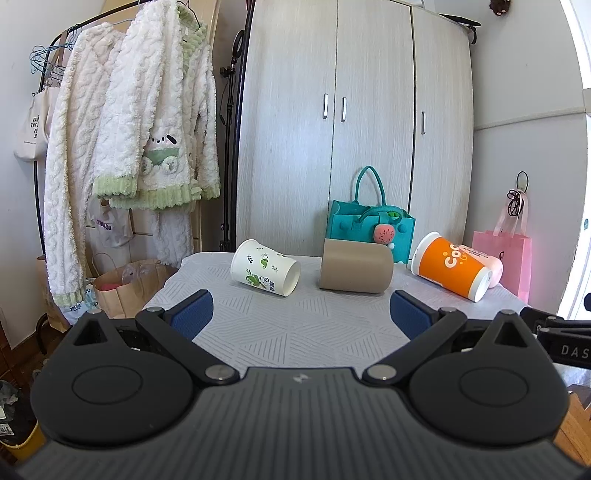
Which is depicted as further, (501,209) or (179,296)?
(501,209)

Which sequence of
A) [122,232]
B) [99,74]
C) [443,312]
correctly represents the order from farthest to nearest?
[122,232] > [99,74] > [443,312]

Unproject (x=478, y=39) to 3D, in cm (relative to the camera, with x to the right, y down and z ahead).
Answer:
(88.6, -93.1, 89.6)

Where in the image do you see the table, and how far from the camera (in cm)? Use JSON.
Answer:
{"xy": [296, 332], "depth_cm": 28.5}

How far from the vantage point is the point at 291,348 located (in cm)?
25.7

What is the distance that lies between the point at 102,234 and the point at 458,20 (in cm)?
200.4

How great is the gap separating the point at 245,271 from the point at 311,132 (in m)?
0.74

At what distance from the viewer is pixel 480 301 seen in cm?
36.8

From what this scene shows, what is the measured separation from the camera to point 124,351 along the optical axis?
5.9 centimetres

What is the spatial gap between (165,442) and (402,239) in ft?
3.05

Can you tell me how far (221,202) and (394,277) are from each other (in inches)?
35.03

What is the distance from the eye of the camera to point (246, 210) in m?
1.01

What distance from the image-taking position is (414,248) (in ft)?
3.68

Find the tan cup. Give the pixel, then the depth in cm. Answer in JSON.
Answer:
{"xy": [355, 266], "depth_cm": 37.4}

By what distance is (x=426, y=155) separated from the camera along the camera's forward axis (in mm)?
1044

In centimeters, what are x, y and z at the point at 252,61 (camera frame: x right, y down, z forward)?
(-17.2, -62.1, 88.2)

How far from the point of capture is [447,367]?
5.6cm

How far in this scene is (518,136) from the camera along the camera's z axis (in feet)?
2.57

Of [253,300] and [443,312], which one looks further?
[253,300]
